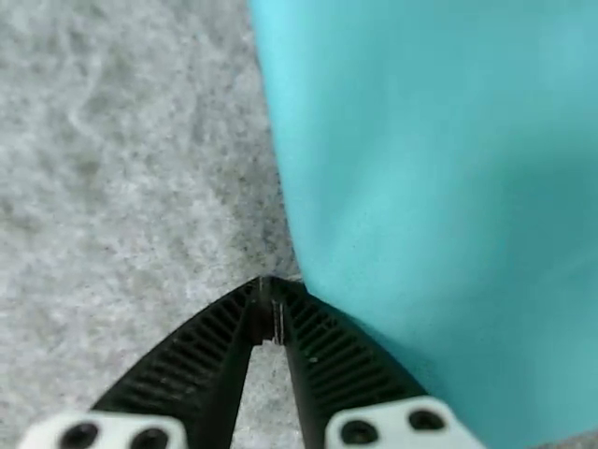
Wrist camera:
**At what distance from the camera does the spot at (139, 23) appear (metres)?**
Approximately 0.096 metres

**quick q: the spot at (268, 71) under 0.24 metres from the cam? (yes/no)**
Yes

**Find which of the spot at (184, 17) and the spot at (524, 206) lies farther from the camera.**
The spot at (524, 206)

